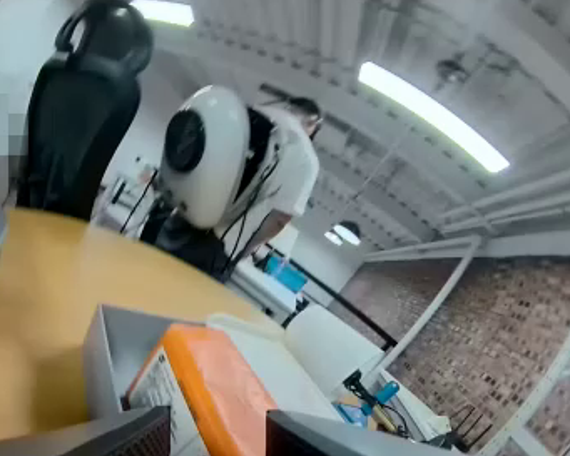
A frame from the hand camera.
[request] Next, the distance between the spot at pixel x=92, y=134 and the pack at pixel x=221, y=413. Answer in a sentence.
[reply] The spot at pixel x=92, y=134 and the pack at pixel x=221, y=413 are 52.1 centimeters apart.
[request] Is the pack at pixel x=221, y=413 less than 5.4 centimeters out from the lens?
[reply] no
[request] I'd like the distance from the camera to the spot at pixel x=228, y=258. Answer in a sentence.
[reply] The range from the camera to the spot at pixel x=228, y=258 is 92.4 centimeters.
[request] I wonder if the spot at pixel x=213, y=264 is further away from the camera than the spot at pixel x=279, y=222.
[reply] no
